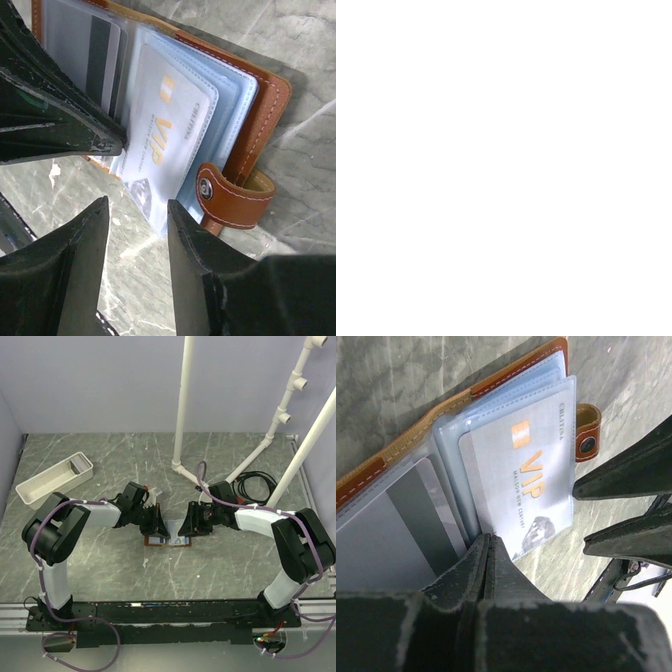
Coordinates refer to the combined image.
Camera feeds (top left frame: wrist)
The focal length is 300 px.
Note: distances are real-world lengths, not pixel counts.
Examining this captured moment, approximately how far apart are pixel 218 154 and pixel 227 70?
35 mm

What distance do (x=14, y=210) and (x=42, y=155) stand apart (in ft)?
0.82

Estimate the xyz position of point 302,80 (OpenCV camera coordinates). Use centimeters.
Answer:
(4.9, -3.3, 11.5)

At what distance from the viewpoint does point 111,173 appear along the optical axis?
8.34 inches

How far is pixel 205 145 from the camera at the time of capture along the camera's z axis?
5.37 inches

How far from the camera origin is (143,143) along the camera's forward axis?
6.54 inches

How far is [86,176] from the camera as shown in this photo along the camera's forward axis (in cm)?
23.5

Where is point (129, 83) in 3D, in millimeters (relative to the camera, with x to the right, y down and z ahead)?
(-21, -45, 160)

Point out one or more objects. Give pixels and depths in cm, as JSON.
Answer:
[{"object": "VIP card", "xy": [161, 136], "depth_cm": 15.4}]

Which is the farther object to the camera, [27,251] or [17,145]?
[17,145]

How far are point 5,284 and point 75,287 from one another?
0.127 feet

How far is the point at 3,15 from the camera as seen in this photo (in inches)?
5.25

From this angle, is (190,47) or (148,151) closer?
(190,47)

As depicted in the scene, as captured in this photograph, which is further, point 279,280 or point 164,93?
point 164,93

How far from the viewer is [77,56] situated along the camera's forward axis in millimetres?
177

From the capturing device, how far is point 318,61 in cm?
11.0

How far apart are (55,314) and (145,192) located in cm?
11.4

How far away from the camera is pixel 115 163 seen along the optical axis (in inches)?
7.46
